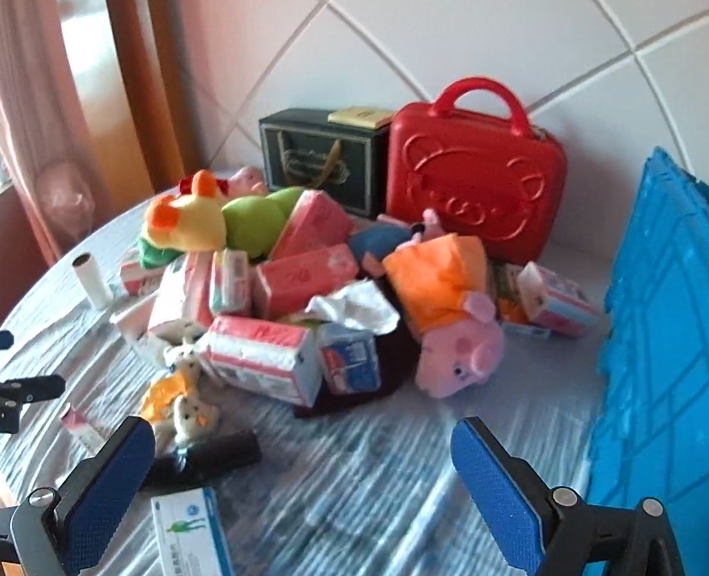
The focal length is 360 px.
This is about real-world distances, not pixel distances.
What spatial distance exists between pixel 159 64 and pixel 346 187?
0.600 meters

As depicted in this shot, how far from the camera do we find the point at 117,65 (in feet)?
2.237

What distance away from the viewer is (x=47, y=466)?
29.7 cm

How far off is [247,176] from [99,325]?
41.7 centimetres

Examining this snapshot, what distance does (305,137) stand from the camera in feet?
2.181

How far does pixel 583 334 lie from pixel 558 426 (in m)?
0.164

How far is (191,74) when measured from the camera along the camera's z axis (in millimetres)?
806

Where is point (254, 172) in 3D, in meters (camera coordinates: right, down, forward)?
(-0.206, -0.248, 0.722)

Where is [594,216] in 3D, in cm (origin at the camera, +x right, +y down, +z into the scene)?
(49.6, -15.2, 61.6)

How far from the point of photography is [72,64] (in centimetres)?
72.6

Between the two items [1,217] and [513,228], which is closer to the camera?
[513,228]

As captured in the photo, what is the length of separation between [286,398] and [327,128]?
49.2 centimetres

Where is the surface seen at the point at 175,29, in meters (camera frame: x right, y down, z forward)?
(-0.443, -0.716, 0.706)

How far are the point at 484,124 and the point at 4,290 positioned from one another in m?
1.951

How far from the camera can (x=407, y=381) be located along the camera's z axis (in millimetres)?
435

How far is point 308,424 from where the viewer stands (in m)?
0.391

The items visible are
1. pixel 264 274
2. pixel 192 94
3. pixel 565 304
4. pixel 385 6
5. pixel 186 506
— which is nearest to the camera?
pixel 186 506

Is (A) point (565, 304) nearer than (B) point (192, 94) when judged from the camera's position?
Yes

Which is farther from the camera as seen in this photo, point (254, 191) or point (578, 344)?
point (254, 191)

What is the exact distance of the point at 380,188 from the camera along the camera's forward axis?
669mm

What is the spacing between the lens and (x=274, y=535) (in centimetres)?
29.2

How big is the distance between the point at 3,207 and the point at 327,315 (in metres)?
1.721

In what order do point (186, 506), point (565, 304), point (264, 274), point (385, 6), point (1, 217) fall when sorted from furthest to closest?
point (1, 217), point (385, 6), point (565, 304), point (264, 274), point (186, 506)
